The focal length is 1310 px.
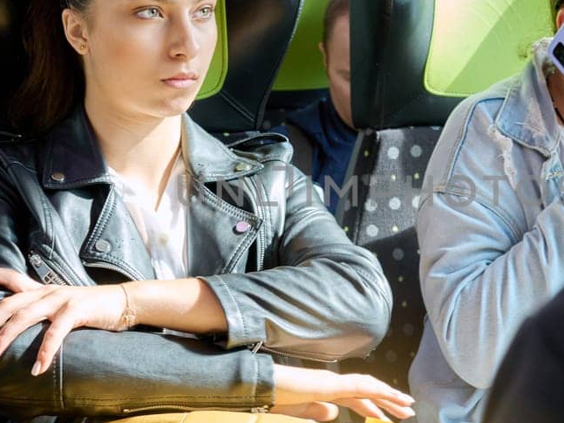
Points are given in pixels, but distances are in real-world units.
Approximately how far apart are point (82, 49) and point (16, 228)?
29 centimetres

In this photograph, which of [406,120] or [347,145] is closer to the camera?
[406,120]

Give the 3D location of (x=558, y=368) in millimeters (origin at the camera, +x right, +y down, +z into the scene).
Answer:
(75, 43, 352)

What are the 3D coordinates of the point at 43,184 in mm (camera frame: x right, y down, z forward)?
(-330, -38, 1842)

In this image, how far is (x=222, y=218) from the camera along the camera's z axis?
1919 mm

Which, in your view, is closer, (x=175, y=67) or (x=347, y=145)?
(x=175, y=67)

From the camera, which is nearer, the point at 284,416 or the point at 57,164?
the point at 284,416

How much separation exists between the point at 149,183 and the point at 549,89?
60cm

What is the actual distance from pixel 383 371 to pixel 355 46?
21.0 inches

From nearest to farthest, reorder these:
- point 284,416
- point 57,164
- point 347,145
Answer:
point 284,416, point 57,164, point 347,145

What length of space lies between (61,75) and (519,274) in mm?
775

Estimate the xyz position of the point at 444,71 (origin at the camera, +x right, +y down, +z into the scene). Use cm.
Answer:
(27, -23, 214)

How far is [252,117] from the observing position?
227 cm

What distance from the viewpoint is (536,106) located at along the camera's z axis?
1.76m

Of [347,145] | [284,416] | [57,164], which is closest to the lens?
[284,416]

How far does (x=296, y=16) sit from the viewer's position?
222cm

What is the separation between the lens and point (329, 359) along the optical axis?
1.86 metres

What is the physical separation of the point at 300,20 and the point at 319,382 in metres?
1.34

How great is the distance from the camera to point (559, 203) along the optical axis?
1.59 m

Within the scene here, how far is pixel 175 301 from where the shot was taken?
1.74m

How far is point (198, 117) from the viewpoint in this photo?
222 cm

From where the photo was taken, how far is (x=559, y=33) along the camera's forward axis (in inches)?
67.1

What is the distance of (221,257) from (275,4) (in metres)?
0.53
